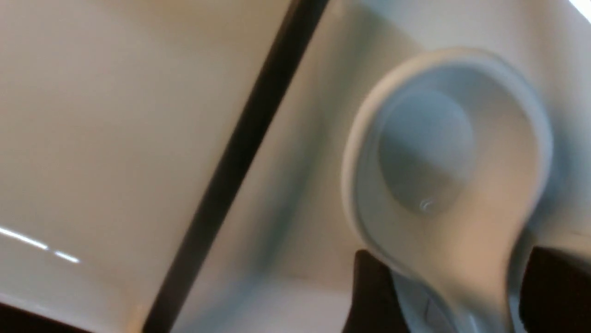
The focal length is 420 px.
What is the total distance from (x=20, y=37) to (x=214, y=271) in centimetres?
7.1

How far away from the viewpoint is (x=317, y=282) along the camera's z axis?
128mm

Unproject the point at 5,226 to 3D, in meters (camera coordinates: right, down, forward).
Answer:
(-0.073, 0.013, 0.103)

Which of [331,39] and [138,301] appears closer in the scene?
[331,39]

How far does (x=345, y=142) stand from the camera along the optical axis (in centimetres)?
9.9

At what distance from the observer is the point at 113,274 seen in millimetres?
112

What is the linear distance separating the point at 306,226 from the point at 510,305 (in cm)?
5.8

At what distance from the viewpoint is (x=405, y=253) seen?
11.0cm

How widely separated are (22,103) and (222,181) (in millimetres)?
46

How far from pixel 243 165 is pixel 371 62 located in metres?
0.038

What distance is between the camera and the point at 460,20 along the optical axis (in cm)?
8.7

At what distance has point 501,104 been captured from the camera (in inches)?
3.73

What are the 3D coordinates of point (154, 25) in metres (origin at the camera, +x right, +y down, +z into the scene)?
(-0.030, -0.030, 0.085)

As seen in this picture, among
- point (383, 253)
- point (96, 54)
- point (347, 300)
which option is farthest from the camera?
point (347, 300)

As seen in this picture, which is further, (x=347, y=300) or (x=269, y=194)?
(x=347, y=300)

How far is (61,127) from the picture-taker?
96 millimetres

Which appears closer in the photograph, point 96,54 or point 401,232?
point 96,54

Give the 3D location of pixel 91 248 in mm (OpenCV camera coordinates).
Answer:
(-55, 19, 108)

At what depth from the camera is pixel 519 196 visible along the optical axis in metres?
0.104

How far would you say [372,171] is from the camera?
10.4cm

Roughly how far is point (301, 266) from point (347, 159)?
40mm

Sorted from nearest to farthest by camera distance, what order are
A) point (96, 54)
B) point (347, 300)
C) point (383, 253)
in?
point (96, 54), point (383, 253), point (347, 300)
